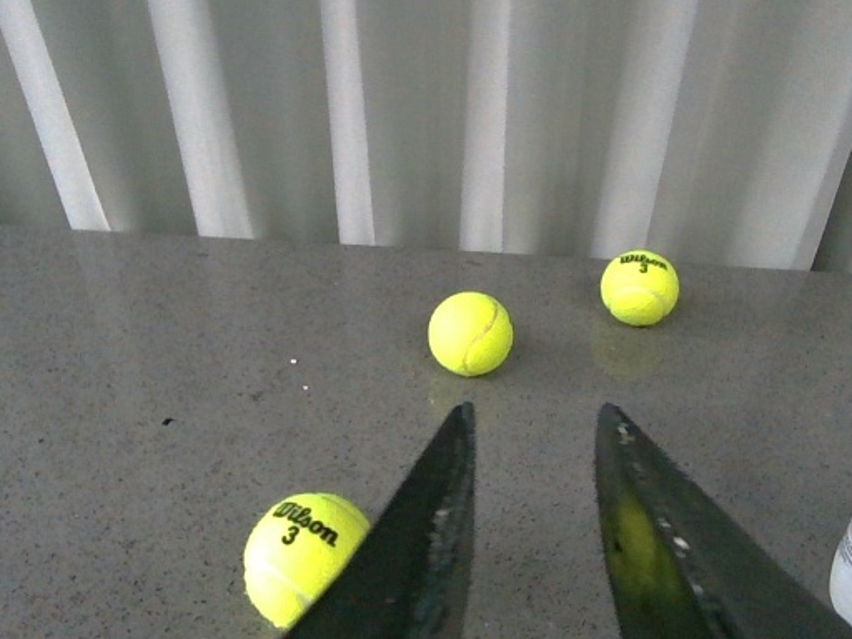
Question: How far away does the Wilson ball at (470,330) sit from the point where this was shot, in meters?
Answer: 0.51 m

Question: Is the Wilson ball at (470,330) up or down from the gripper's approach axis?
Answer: down

